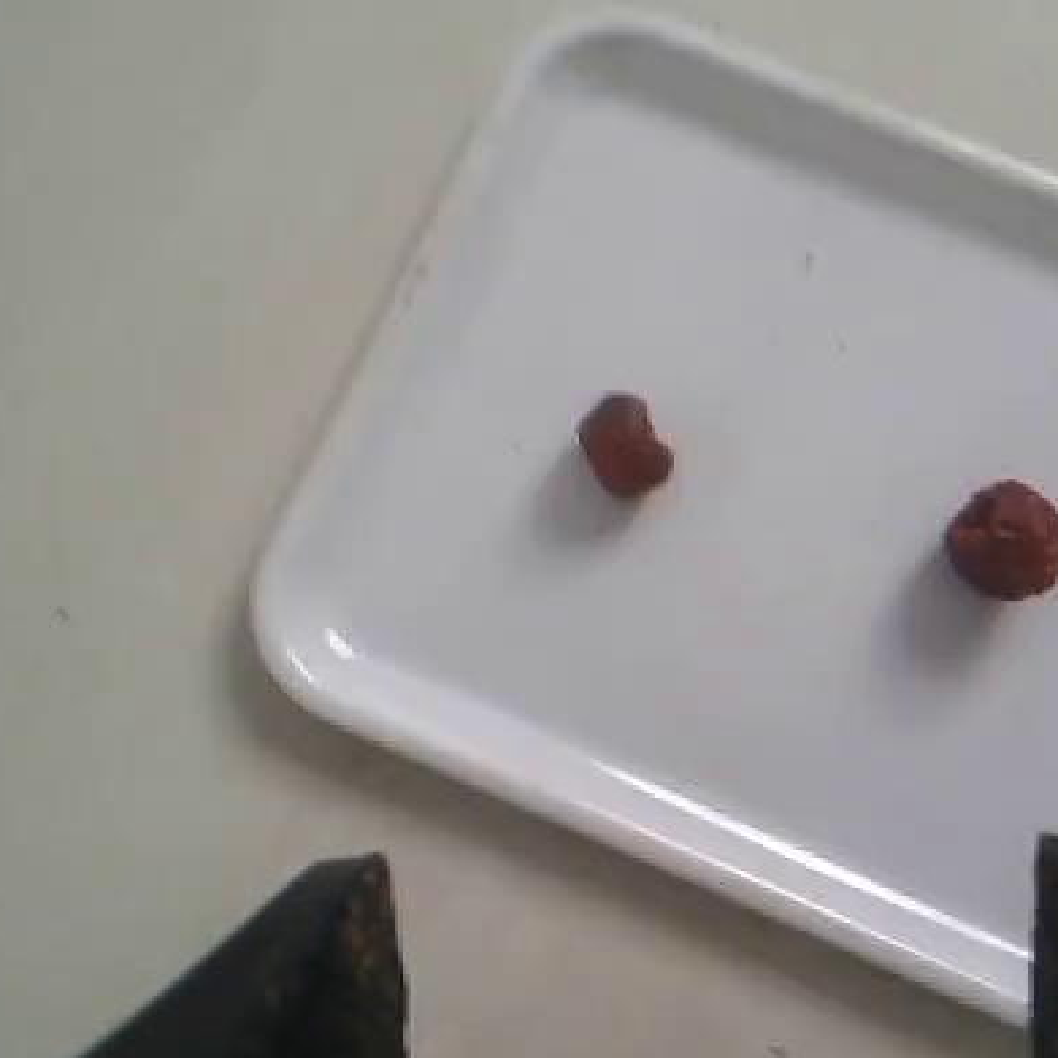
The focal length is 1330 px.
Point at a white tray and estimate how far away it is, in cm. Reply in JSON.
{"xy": [869, 317], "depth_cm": 33.4}
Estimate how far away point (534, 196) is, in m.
0.333
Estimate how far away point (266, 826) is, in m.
0.312
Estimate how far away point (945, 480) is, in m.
0.330
